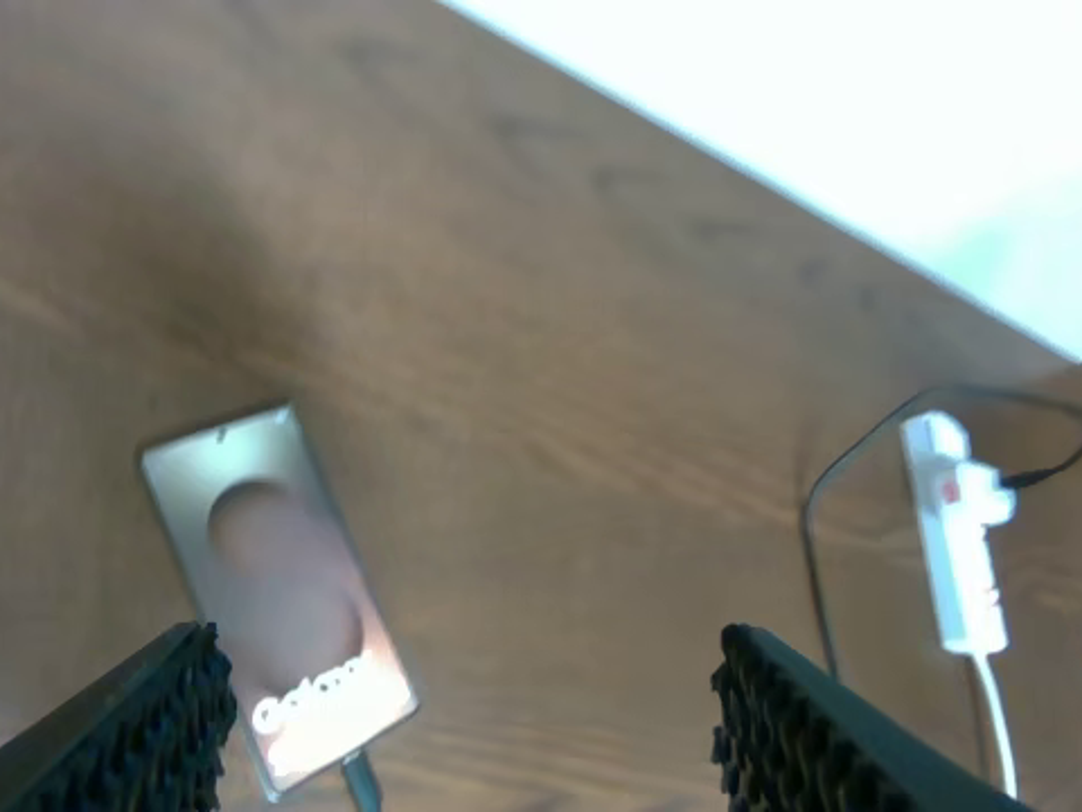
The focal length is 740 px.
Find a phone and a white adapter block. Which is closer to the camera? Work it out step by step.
Phone: pixel (267, 553), depth: about 33.7 cm
White adapter block: pixel (963, 499), depth: about 59.0 cm
Comparison: 33.7 < 59.0
Answer: phone
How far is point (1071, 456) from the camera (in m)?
0.84
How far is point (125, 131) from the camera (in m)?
0.38
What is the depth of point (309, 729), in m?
0.32
